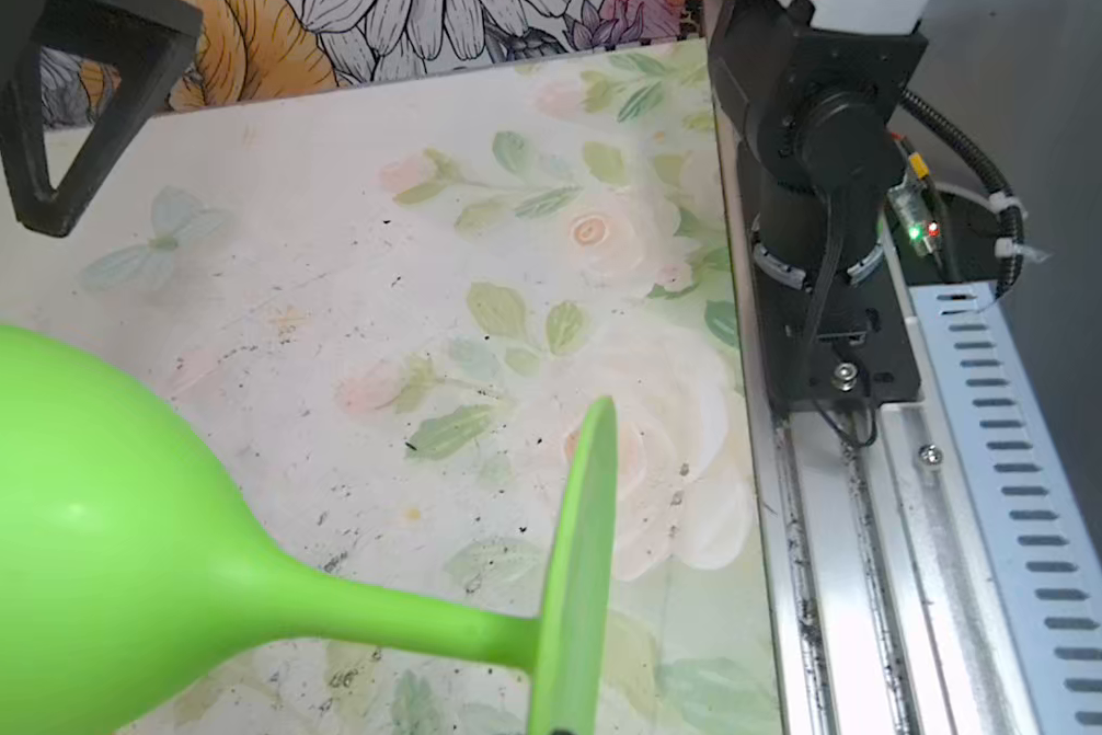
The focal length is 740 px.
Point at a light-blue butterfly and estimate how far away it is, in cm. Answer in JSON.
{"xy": [182, 219], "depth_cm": 57.6}
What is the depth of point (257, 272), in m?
0.519
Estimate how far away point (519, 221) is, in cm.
49.6
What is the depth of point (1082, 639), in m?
0.287
